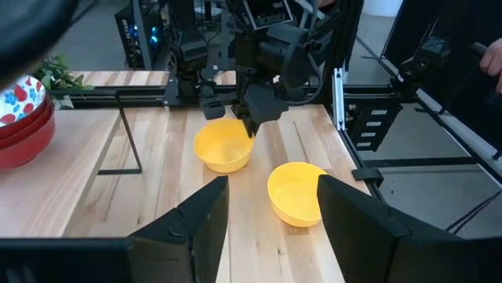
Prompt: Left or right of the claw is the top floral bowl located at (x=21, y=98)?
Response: left

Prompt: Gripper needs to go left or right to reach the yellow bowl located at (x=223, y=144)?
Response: left

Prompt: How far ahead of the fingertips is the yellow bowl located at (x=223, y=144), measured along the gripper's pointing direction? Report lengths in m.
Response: approximately 0.421 meters

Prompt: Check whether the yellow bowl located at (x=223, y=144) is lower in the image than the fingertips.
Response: no

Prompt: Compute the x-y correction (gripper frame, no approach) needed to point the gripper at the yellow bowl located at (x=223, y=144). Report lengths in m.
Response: left: 0.074 meters / down: 0.133 meters

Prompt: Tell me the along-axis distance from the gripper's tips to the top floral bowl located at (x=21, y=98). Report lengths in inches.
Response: approximately 8.3 inches

